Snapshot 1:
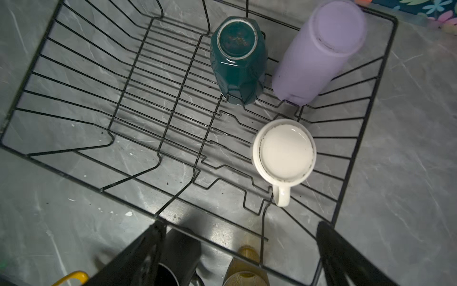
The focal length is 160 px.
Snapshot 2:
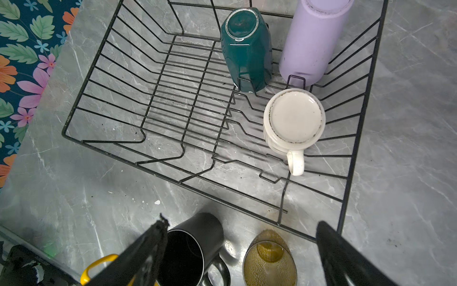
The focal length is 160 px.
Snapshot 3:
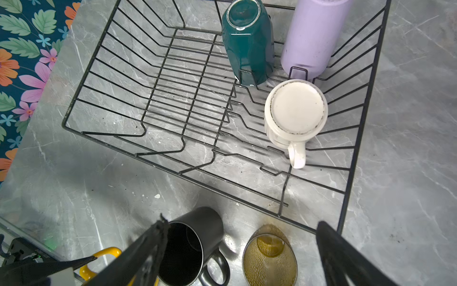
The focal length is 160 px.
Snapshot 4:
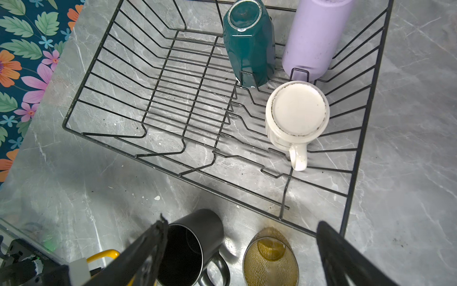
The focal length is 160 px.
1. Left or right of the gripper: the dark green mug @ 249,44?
Right.
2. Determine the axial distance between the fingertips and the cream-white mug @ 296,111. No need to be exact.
About 14 centimetres.
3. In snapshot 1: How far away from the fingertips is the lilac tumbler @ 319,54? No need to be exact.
About 17 centimetres.
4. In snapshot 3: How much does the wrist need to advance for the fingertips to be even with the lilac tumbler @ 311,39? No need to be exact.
About 19 centimetres.
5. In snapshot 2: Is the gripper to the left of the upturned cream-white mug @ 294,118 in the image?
Yep.
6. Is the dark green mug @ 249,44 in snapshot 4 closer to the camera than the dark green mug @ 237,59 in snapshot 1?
Nope.
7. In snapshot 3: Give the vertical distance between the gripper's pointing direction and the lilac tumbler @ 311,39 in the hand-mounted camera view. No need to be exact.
Up: 10 centimetres.
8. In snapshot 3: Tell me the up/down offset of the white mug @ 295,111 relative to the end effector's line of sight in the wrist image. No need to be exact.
Up: 2 centimetres.
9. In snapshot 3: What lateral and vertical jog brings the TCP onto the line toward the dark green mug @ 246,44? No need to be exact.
Right: 1 centimetre, up: 10 centimetres.
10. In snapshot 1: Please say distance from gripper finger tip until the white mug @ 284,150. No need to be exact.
About 13 centimetres.
